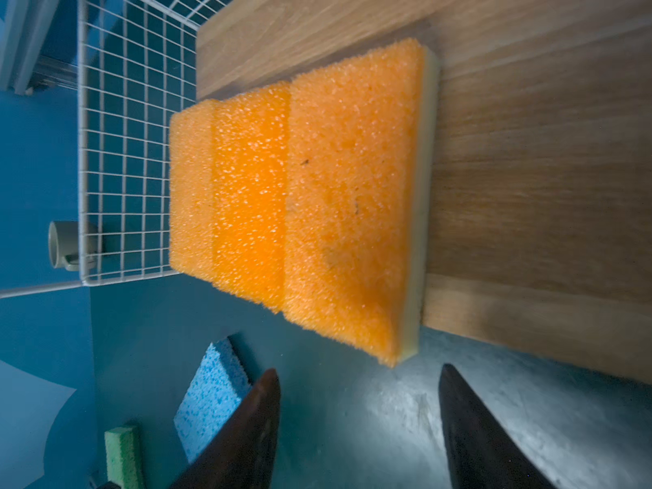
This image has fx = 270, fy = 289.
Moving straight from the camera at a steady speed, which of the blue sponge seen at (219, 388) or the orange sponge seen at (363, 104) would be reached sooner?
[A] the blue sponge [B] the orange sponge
B
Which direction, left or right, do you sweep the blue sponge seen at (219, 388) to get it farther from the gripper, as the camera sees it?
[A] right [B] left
B
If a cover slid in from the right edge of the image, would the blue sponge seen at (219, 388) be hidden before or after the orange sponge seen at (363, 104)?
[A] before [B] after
B
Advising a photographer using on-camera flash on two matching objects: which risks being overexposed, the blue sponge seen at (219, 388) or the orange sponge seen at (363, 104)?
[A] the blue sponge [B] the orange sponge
B
